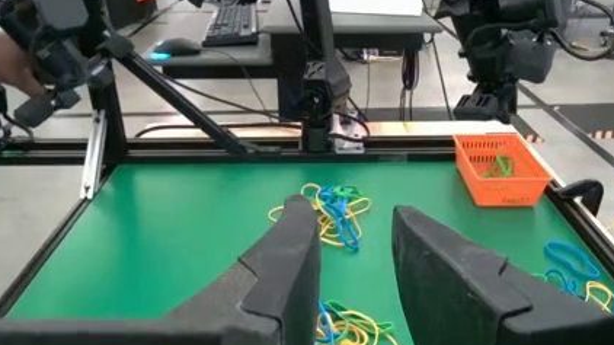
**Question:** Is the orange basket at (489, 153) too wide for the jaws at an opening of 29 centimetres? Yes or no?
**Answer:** No

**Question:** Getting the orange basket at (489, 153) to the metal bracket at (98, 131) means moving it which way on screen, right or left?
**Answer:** left

